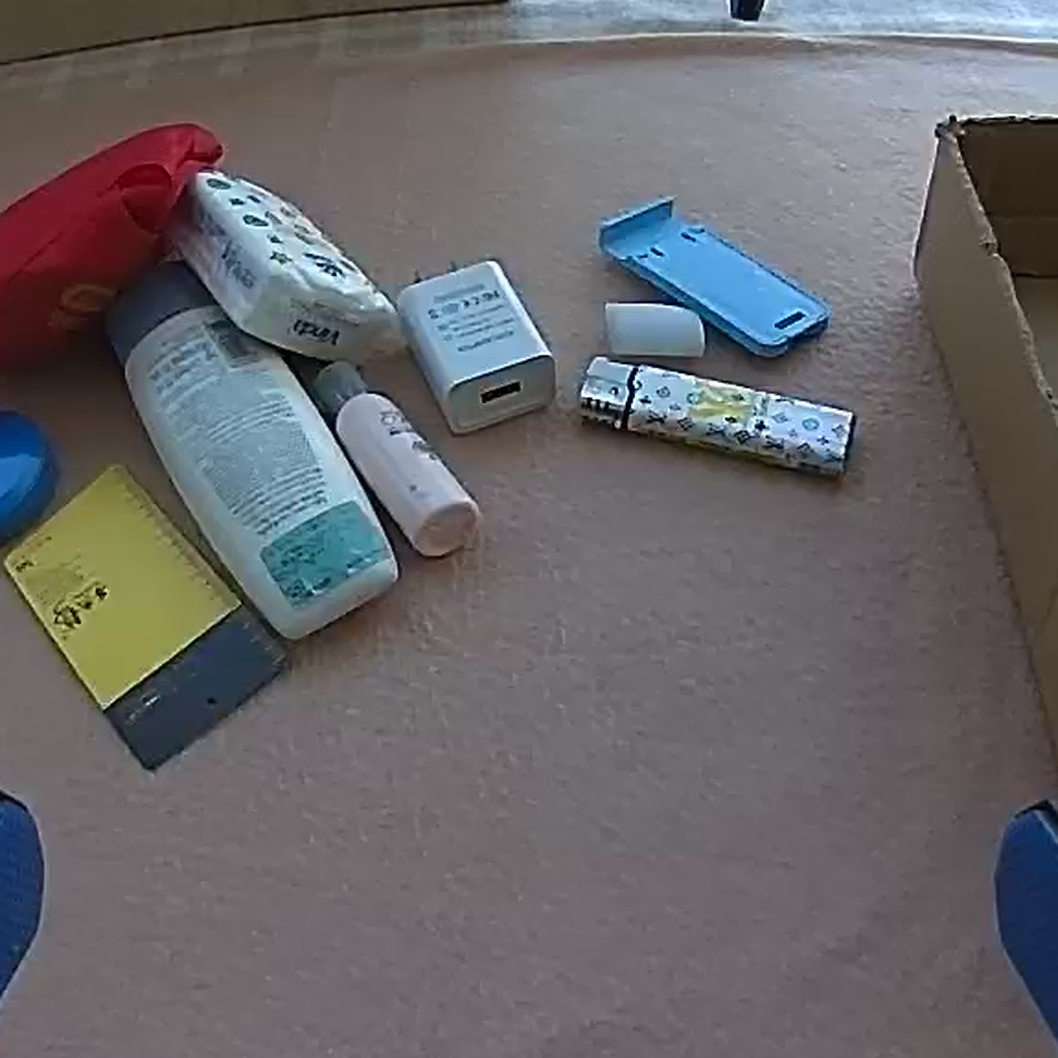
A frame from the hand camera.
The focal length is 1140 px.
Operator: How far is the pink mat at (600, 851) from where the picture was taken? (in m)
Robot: 0.259 m from the camera.
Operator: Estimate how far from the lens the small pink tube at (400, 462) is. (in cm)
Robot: That's 31.4 cm.
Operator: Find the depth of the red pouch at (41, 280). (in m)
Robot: Depth: 0.324 m.
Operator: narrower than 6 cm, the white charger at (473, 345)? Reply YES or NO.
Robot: YES
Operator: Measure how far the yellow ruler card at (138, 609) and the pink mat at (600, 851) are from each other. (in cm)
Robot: Looks like 14.5 cm.
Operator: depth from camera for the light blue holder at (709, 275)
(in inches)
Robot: That's 14.5 in.
